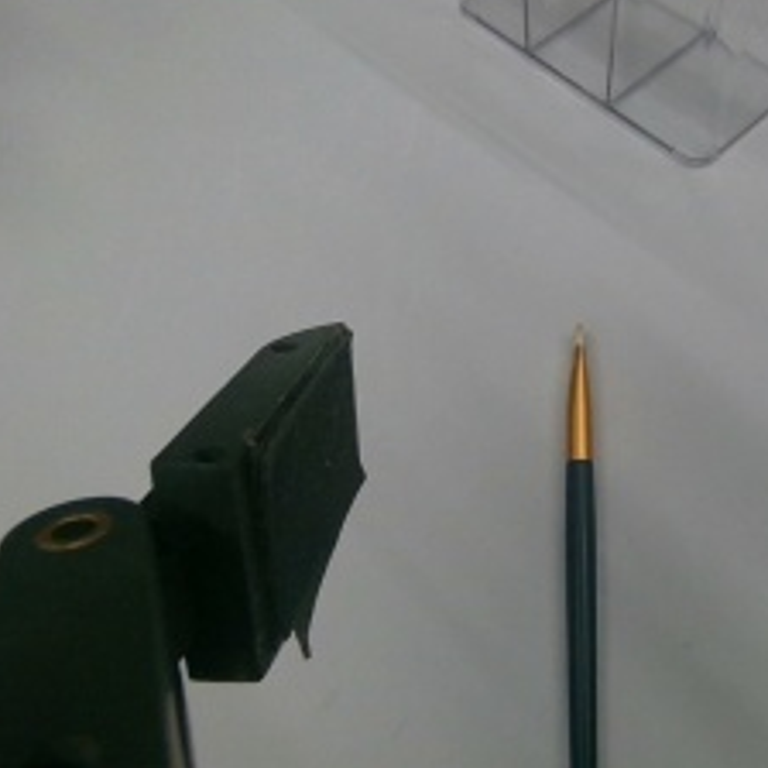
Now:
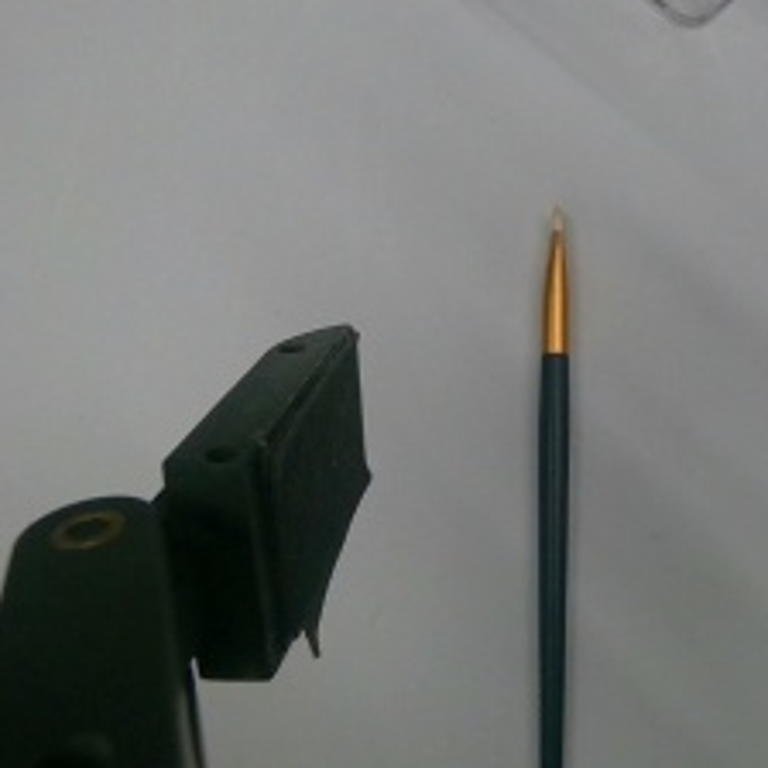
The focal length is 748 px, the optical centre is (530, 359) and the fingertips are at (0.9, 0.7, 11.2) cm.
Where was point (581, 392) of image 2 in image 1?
[606, 498]
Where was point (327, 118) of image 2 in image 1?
[364, 248]
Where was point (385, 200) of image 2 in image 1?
[417, 320]
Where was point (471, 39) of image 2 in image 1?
[496, 181]
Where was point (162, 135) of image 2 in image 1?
[212, 263]
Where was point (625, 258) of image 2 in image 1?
[645, 370]
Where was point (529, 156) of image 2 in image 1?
[551, 279]
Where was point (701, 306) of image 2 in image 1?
[720, 413]
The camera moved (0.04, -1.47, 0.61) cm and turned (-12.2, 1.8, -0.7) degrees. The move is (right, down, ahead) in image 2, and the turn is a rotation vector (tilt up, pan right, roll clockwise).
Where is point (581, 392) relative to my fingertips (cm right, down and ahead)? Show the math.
Match in image 1: (606, 498)
Lens distortion: small
Without the rotation = (606, 498) rotated by (12.2, -1.8, 0.7) degrees = (580, 338)
Parallax in y = 338 - 392 = -54 px
Pixels from centre = 338 - 359 = -21 px
Depth = (focal length × move down - pixels from centre × move ahead) / parallax = (748 × (-1.47) - (-21) × 0.61) / (-54) = (-1099.56 - (-12.81)) / (-54) = -1086.75 / (-54) = 20.1 cm
Right of the camera = (x - centre x) × depth / focal length = (581 - 530) × 20.1 / 748 = 1.4 cm
Down from the camera = (y - centre y) × depth / focal length = (392 - 359) × 20.1 / 748 = 0.9 cm
Offset = (right, down, depth) - fingertips = (1.4, 0.9, 20.1) - (0.9, 0.7, 11.2) = (0.5, 0.2, 8.9) cm
Between the fingers? no
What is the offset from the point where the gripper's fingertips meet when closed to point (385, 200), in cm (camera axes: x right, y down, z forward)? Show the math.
Match in image 1: (417, 320)
Lens distortion: small
Without the rotation = (417, 320) rotated by (12.2, -1.8, 0.7) degrees = (390, 154)
Parallax in y = 154 - 200 = -46 px
Pixels from centre = 154 - 359 = -205 px
Depth = (focal length × move down - pixels from centre × move ahead) / parallax = (748 × (-1.47) - (-205) × 0.61) / (-46) = (-1099.56 - (-125.05)) / (-46) = -974.51 / (-46) = 21.2 cm
Right of the camera = (x - centre x) × depth / focal length = (385 - 530) × 21.2 / 748 = -4.1 cm
Down from the camera = (y - centre y) × depth / focal length = (200 - 359) × 21.2 / 748 = -4.5 cm
Offset = (right, down, depth) - fingertips = (-4.1, -4.5, 21.2) - (0.9, 0.7, 11.2) = (-5.0, -5.2, 10.0) cm
Between the fingers? no
